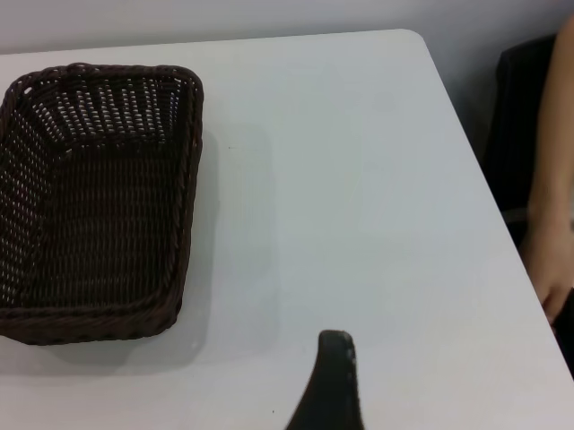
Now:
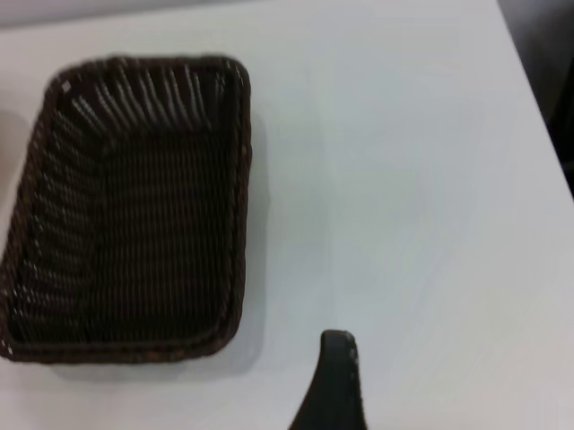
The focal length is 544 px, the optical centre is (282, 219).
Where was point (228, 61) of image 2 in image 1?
[183, 72]
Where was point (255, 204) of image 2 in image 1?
[205, 205]
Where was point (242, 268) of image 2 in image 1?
[188, 246]
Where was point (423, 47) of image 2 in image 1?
[365, 79]
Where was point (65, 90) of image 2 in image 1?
[27, 93]
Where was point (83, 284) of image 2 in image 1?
[26, 276]
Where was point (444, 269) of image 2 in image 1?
[384, 263]
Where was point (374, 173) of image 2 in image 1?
[319, 180]
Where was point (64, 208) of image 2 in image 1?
[13, 201]
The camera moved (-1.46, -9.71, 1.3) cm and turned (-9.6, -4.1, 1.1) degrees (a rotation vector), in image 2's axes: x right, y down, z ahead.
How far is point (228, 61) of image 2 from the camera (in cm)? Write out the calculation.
In image 1: (183, 72)
Lens distortion: small
Without the rotation = (183, 72) rotated by (9.6, 4.1, -1.1) degrees = (214, -27)
Shift in y = -27 − 61 = -88 px
Pixels from centre = -27 − 219 = -246 px
Depth = (focal length × move down − pixels from centre × move ahead) / shift = (544 × (-9.71) − (-246) × 1.3) / (-88) = (-5282.24 − (-319.8)) / (-88) = -4962.44 / (-88) = 56.4 cm
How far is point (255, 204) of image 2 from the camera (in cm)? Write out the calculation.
In image 1: (205, 205)
Lens distortion: small
Without the rotation = (205, 205) rotated by (9.6, 4.1, -1.1) degrees = (242, 114)
Shift in y = 114 − 204 = -90 px
Pixels from centre = 114 − 219 = -105 px
Depth = (focal length × move down − pixels from centre × move ahead) / shift = (544 × (-9.71) − (-105) × 1.3) / (-90) = (-5282.24 − (-136.5)) / (-90) = -5145.74 / (-90) = 57.2 cm
